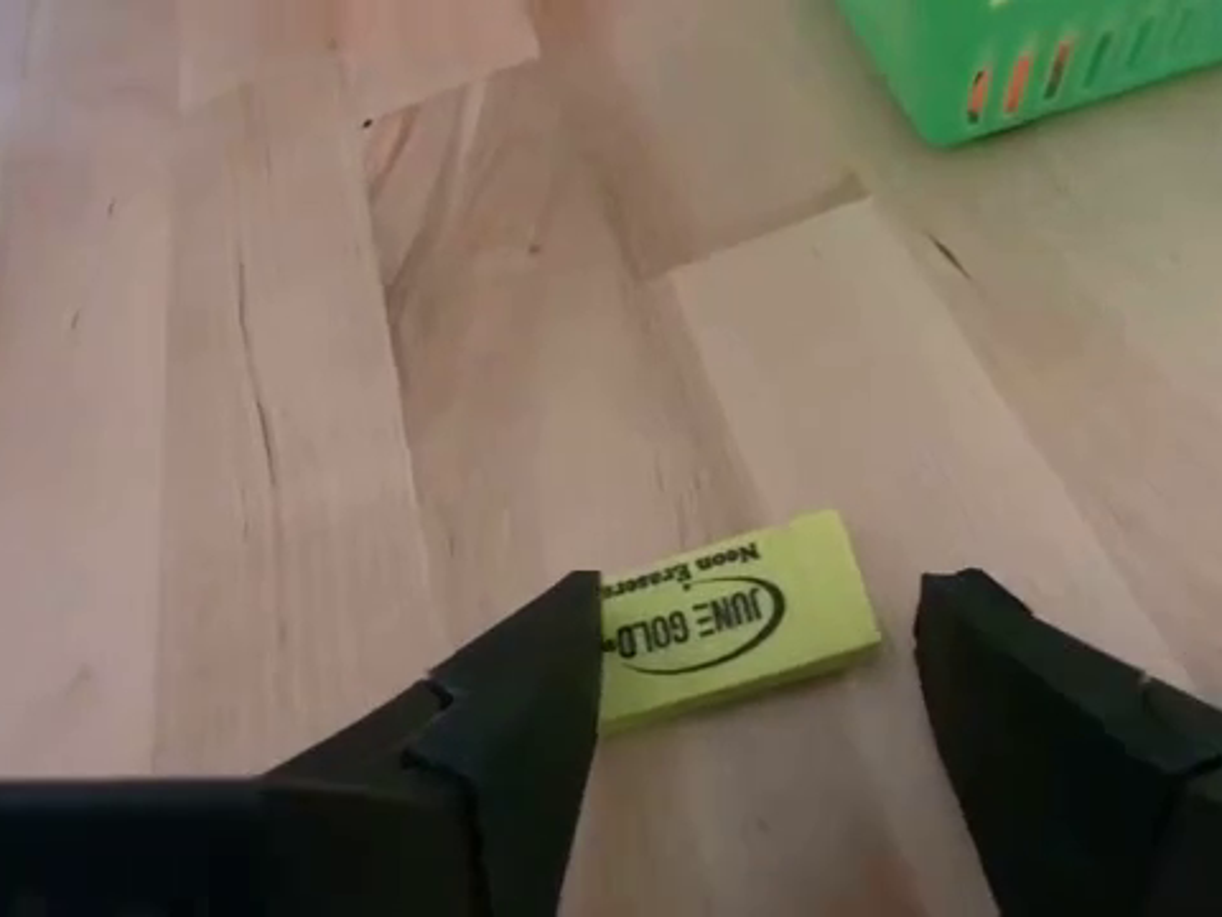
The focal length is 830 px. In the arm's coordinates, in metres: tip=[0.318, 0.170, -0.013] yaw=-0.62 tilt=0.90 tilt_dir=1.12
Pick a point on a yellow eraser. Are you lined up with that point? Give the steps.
Yellow eraser: pixel (737, 625)
Spot straight below the gripper: (779, 610)
Gap right in the image ≈ -0.006 m
Gap up in the image ≈ -0.002 m
Image right, in the arm's axes = (cos(yaw), sin(yaw)) = (cos(-0.62), sin(-0.62)) = (0.814, -0.581)
Image up, in the arm's axes = (-sin(yaw), cos(yaw)) = (0.581, 0.814)
Move = gap right × image right + gap up × image up = -0.006 × (0.814, -0.581) + (-0.002) × (0.581, 0.814) = (-0.006, 0.002) m
Goal = tip + move = (0.318, 0.170) + (-0.006, 0.002) = (0.312, 0.172) m
Length of the move = √((-0.006)² + 0.002²) = 0.006 m
Lined up (within 0.02 m)? 0.006 < 0.02, so yes
